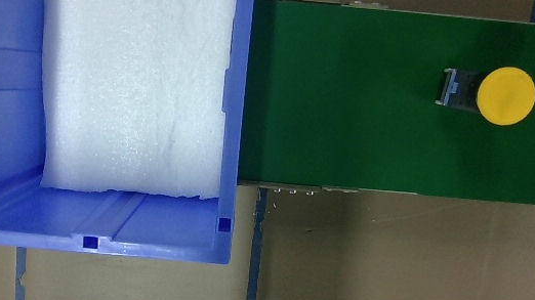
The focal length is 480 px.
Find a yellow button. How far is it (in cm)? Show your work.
Pixel: (505, 93)
Opposite edges: (487, 76), (526, 115)
Size in the image = √((526 − 487)² + (115 − 76)²) = 55 px
Real size ≈ 3.9 cm
Depth = focal length × real size / size in the image = 480 × 3.9 / 55 = 34.0 cm
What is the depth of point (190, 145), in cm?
44.5
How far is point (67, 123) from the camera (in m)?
0.442
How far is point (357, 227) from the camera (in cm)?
48.5
